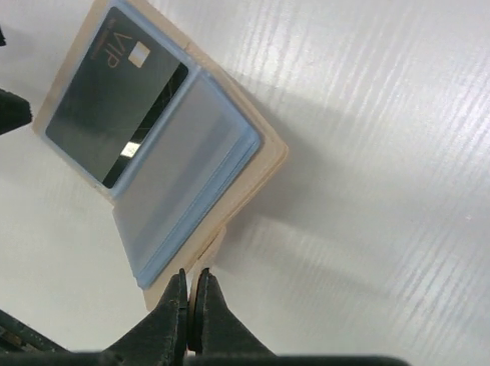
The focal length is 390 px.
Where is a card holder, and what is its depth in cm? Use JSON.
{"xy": [202, 150], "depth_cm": 17.3}
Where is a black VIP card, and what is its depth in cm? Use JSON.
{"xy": [126, 80], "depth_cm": 21.1}
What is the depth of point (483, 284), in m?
0.183
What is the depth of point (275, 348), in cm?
22.9
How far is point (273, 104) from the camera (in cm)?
19.8
